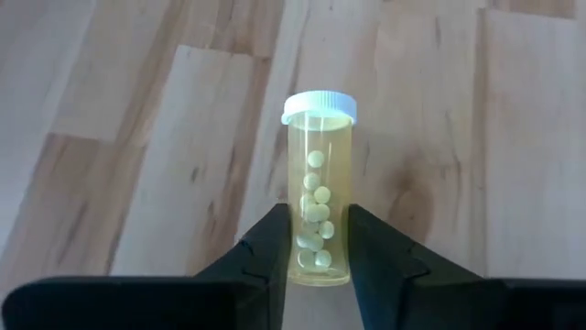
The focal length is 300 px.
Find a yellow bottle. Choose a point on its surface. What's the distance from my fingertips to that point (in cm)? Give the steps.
Where the fingertips would meet: pixel (322, 219), depth ≈ 11.0 cm
Yellow bottle: pixel (320, 110), depth ≈ 9.4 cm
Forward = object depth - fingertip depth = 9.4 - 11.0 = -1.6 cm
Right of the fingertips ≈ -0.2 cm
Down from the fingertips ≈ -3.7 cm
Straight-line distance = √(forward² + right² + down²) = √((-1.6)² + (-0.2)² + (-3.7)²) = 4.0 cm
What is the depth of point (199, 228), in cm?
11.6
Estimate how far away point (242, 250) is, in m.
0.069
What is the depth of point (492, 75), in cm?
12.8
